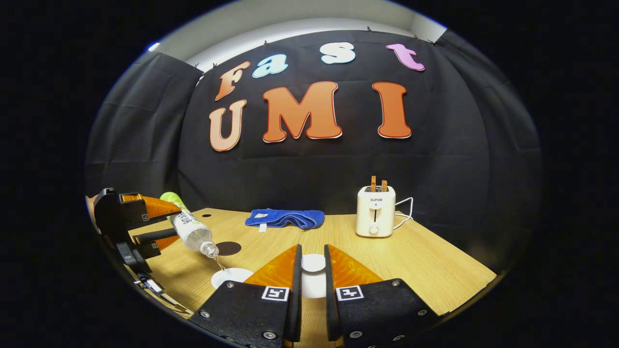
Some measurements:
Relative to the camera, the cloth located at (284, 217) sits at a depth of 59.7 centimeters.
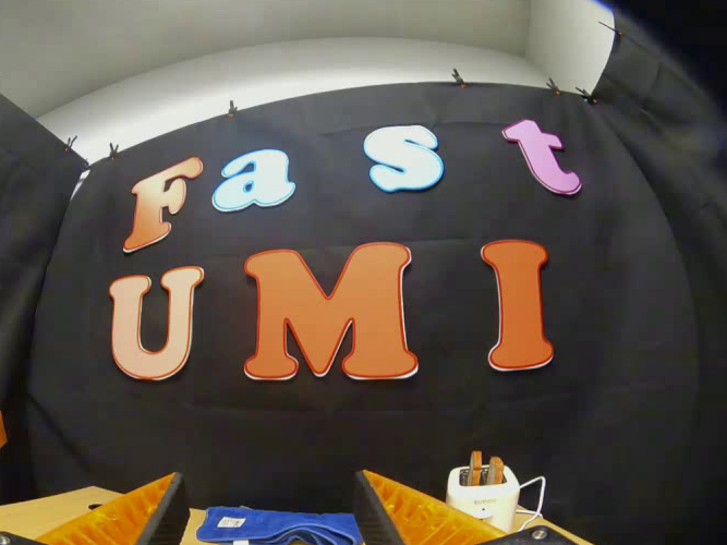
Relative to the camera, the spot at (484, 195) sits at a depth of 79.0 centimeters.
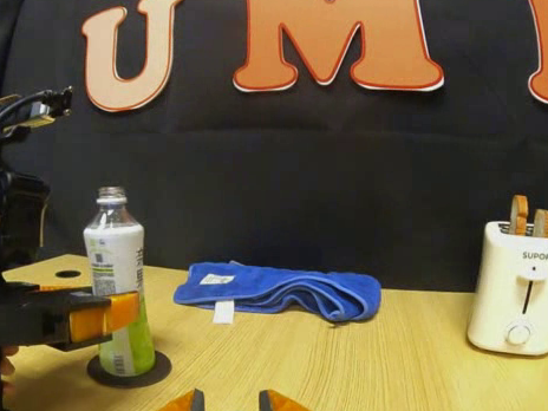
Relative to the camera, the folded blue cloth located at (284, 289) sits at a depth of 56.2 centimeters.
